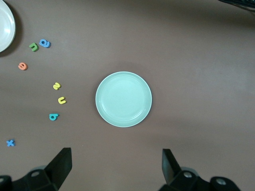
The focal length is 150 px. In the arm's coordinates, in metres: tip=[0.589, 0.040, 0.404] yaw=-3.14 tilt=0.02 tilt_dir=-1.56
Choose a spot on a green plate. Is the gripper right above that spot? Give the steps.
Green plate: pixel (123, 99)
Spot straight below the gripper: (124, 102)
Offset right in the picture ~ -0.005 m
Offset up in the picture ~ 0.008 m
Picture right, in the arm's axes = (cos(yaw), sin(yaw)) = (cos(-3.14), sin(-3.14)) = (-1.000, -0.002)
Picture up, in the arm's axes = (-sin(yaw), cos(yaw)) = (0.002, -1.000)
Move = offset right * picture right + offset up * picture up = -0.005 * (-1.000, -0.002) + 0.008 * (0.002, -1.000) = (0.005, -0.008) m
New position = tip + move = (0.589, 0.040) + (0.005, -0.008) = (0.594, 0.032) m
Length of the move = sqrt(0.005**2 + (-0.008)**2) = 0.009 m
Lined up (within 0.02 m)? 0.009 < 0.02, so yes
